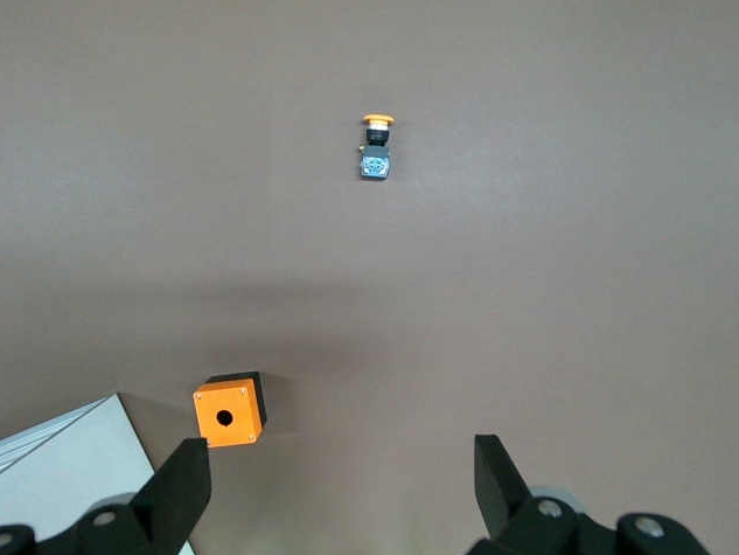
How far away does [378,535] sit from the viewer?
0.675 m

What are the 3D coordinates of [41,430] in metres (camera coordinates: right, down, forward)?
(-0.436, 0.204, 0.596)

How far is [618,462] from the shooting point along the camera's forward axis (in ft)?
2.134

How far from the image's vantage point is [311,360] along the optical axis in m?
0.640

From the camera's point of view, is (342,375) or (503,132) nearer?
(503,132)

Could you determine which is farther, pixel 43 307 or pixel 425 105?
pixel 43 307

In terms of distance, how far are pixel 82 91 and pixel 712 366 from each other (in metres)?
0.943

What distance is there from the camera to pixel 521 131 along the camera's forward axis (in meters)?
0.593

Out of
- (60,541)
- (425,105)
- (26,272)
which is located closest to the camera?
(60,541)

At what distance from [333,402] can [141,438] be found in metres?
0.290

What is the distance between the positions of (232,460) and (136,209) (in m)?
0.385

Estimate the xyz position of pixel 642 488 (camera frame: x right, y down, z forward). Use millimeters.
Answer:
(402, 311, 655)

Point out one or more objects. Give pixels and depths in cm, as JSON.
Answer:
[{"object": "orange-capped button", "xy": [376, 148], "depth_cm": 57.3}]

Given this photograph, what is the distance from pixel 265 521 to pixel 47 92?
26.60 inches

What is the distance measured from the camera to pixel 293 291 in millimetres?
628

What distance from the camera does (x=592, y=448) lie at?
0.648 m

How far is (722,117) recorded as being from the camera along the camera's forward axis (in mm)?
585

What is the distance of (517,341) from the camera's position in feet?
2.068
